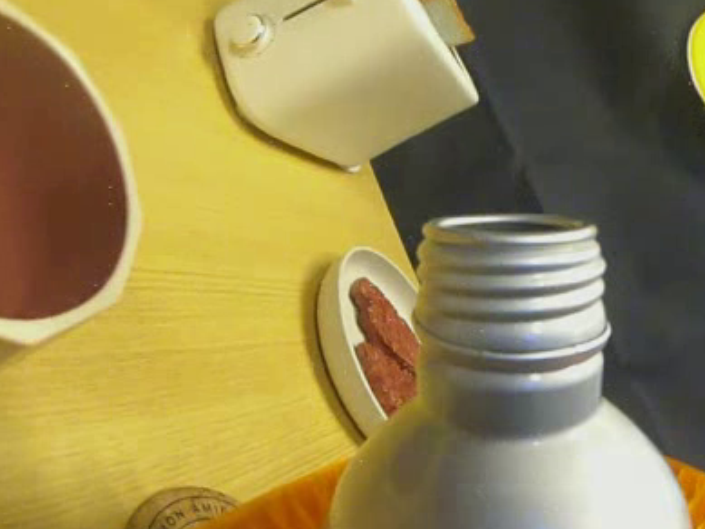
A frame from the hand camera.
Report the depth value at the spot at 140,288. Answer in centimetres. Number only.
25
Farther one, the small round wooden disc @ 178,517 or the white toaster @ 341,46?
white toaster
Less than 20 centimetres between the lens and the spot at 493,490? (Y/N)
Y
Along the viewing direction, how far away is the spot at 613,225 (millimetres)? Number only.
639
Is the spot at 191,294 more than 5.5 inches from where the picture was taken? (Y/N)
Y
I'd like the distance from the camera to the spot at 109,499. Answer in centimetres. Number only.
17
